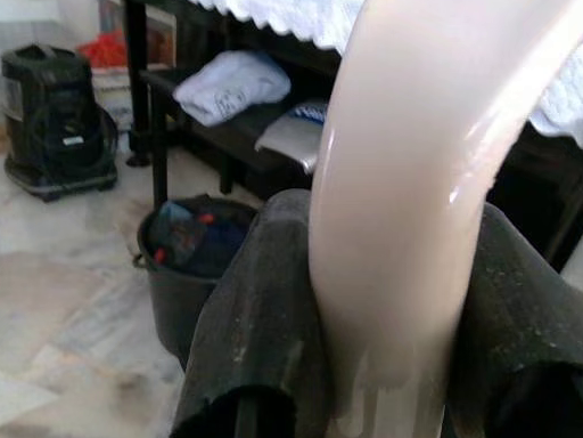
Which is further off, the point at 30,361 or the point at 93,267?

the point at 93,267

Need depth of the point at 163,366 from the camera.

98.5 cm

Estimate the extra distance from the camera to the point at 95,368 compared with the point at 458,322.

89.9 cm

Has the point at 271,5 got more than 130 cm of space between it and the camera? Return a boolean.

false

